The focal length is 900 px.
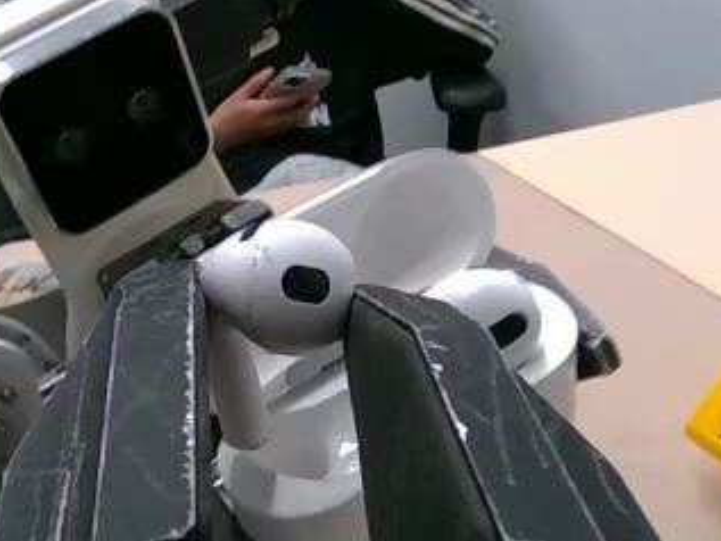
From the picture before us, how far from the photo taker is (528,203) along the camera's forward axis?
664 millimetres

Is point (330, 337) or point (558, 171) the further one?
point (558, 171)

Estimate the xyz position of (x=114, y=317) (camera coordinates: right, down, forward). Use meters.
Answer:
(-0.022, 0.004, 0.078)

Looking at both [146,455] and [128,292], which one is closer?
[146,455]

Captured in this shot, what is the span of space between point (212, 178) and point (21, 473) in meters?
0.144

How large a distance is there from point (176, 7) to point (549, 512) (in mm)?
155

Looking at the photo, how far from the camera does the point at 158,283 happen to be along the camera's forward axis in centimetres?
8.7

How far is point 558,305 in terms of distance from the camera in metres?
0.145

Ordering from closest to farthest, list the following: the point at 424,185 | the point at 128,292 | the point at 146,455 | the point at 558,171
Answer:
the point at 146,455
the point at 128,292
the point at 424,185
the point at 558,171

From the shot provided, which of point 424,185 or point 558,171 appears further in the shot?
point 558,171

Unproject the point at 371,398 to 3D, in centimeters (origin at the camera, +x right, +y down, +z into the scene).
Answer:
(0.1, 1.2, 8.9)

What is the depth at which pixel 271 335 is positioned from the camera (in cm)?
9.8

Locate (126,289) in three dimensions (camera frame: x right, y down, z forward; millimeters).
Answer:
(-23, 2, 85)

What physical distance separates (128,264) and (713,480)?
0.286 m

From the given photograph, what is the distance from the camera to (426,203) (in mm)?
141

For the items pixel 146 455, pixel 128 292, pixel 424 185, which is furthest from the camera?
pixel 424 185

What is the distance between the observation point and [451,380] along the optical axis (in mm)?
74

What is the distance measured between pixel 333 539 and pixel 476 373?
0.061 m

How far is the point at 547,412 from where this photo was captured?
0.241ft

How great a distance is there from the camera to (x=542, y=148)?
0.749 m

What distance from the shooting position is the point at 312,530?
4.96 inches

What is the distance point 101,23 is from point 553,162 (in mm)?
588

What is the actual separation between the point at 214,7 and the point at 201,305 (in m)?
0.127
